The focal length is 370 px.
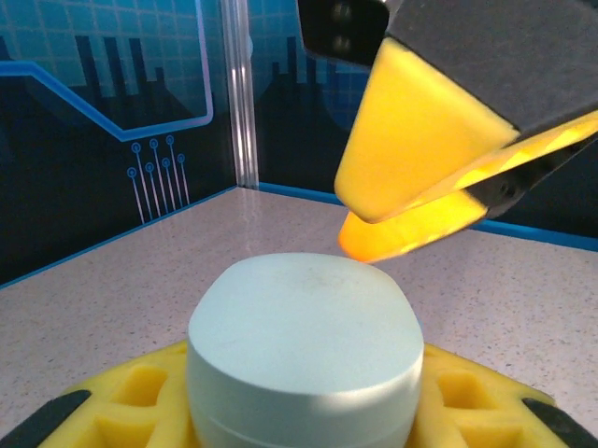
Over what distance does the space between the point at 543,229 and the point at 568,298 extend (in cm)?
22.6

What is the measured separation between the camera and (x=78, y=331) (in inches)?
14.73

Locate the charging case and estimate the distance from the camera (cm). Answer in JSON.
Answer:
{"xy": [303, 345], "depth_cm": 5.2}

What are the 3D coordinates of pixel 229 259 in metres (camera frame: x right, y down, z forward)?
(-0.097, 0.050, 0.511)

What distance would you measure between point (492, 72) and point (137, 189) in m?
0.65

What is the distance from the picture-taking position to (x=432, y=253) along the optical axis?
0.51 metres

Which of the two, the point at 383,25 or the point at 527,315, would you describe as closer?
the point at 383,25

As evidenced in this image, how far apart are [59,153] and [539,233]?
0.75 m

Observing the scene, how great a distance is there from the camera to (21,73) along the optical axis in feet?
1.52

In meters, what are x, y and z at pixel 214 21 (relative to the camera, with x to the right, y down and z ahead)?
(-0.167, -0.398, 0.713)

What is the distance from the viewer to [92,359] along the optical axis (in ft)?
1.11

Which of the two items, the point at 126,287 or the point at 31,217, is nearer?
the point at 126,287

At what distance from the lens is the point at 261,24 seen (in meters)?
0.72

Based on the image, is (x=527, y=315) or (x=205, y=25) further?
(x=205, y=25)

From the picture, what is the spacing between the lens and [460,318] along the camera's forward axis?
37.9 centimetres

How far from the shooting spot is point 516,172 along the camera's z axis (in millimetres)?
153

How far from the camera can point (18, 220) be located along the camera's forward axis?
0.49 m

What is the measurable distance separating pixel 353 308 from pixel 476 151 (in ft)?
0.13
